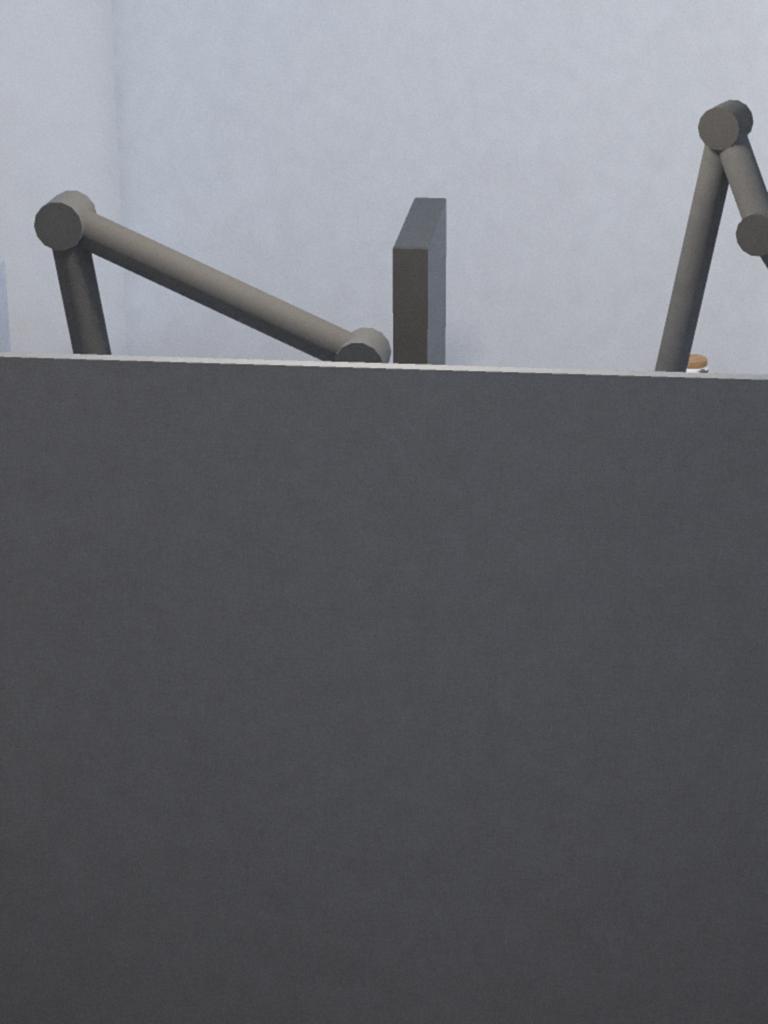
Which one is farther, camera-wise: the spot at pixel (237, 292) or the spot at pixel (97, 195)?
1. the spot at pixel (97, 195) 2. the spot at pixel (237, 292)
1. the spot at pixel (97, 195)
what is distance of the spot at pixel (375, 331) to the camera
1. 1.67 m 2. 3.25 m
2. 3.25 m
Is the spot at pixel (28, 454) nearer the camera than the spot at pixel (671, 309) is?
1. Yes 2. No
1. Yes
At what distance from the camera does the spot at pixel (541, 965) appear?
1. 10.62 m 2. 1.59 m 3. 3.00 m 4. 5.64 m
3. 3.00 m
Tell me the distance from the camera to the spot at pixel (376, 209).
1. 3.52 m 2. 1.90 m 3. 6.51 m
3. 6.51 m
Quick check: how far is the spot at pixel (541, 965) from the spot at pixel (671, 309)?
1. 0.69 m 2. 1.02 m 3. 0.32 m 4. 0.47 m
2. 1.02 m
